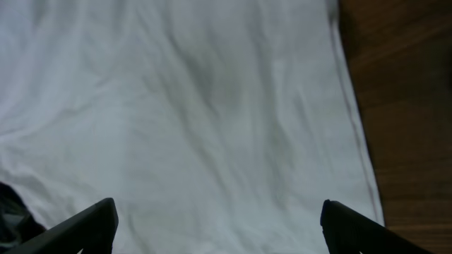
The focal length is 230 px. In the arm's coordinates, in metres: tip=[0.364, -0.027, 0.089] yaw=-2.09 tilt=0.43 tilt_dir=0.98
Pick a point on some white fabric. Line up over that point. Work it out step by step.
White fabric: pixel (179, 111)
Spot straight below the gripper: (279, 124)
Error right in the picture ≈ -0.096 m
Error up in the picture ≈ -0.004 m
Picture right, in the arm's axes = (cos(yaw), sin(yaw)) = (cos(-2.09), sin(-2.09)) = (-0.496, -0.868)
Picture up, in the arm's axes = (-sin(yaw), cos(yaw)) = (0.868, -0.496)
Move = error right × picture right + error up × picture up = -0.096 × (-0.496, -0.868) + (-0.004) × (0.868, -0.496) = (0.044, 0.085) m
Target = tip + move = (0.364, -0.027) + (0.044, 0.085) = (0.408, 0.058) m
Length of the move = √(0.044² + 0.085²) = 0.096 m
Already lined up (within 0.02 m)? 0.096 ≥ 0.02, so no
